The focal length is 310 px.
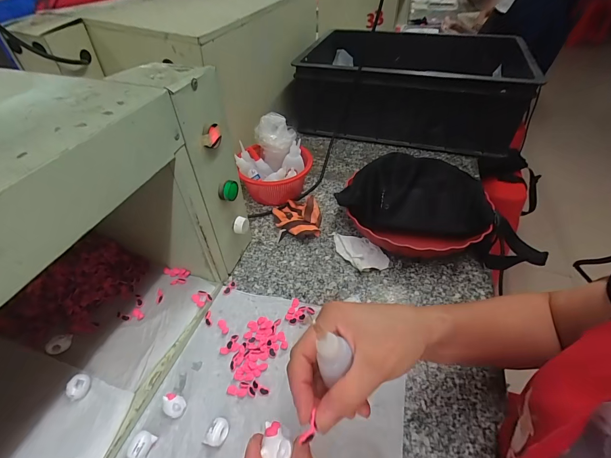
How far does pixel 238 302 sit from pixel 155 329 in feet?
0.369

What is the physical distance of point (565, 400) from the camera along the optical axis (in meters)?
0.190

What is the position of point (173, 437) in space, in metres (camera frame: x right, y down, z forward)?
(-0.143, 0.226, 0.340)

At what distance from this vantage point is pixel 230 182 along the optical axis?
1.385 feet

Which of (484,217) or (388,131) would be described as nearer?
(484,217)

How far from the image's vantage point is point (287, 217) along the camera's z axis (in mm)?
578

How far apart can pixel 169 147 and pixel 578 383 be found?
372 mm

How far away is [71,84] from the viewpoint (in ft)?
0.991

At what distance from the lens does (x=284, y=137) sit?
0.607 m

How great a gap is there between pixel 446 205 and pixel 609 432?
37.3 cm

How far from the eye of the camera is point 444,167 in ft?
1.710

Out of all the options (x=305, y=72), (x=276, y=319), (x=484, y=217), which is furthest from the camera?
(x=305, y=72)

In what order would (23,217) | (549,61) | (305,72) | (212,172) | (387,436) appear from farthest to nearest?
(549,61)
(305,72)
(212,172)
(387,436)
(23,217)

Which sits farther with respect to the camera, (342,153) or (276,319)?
(342,153)

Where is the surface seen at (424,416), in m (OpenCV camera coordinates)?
(0.133, 0.209, 0.349)

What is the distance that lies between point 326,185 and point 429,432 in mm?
458

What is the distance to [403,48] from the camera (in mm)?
892

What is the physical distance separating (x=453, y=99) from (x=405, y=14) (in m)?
1.190

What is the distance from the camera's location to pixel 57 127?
23.7 centimetres

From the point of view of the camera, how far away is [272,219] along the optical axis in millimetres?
589

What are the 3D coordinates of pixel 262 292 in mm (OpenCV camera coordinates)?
(-65, 96, 475)

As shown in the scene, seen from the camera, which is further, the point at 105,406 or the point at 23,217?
the point at 105,406

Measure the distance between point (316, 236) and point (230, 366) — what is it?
24.9 cm
